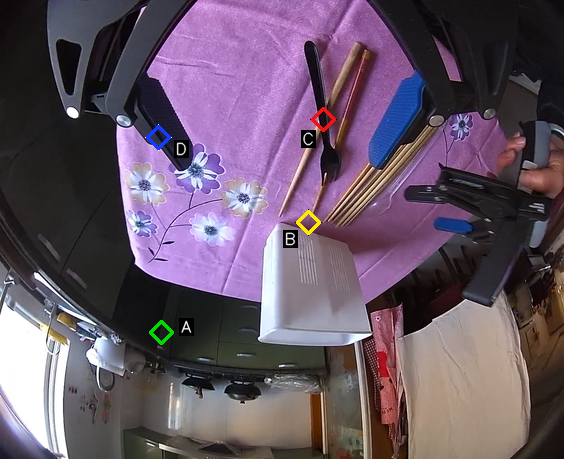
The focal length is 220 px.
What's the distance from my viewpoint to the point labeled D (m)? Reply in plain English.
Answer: In this image, the depth of the point labeled D is roughly 0.076 m.
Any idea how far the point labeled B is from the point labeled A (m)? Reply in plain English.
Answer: Between the point labeled B and the point labeled A, the distance is 1.523 m.
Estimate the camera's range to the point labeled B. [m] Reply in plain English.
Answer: The range from the camera to the point labeled B is 0.316 m.
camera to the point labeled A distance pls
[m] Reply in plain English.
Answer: The point labeled A appears at a camera distance of 1.257 m.
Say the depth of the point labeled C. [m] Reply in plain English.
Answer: The estimated depth of the point labeled C from the camera is 0.197 m.
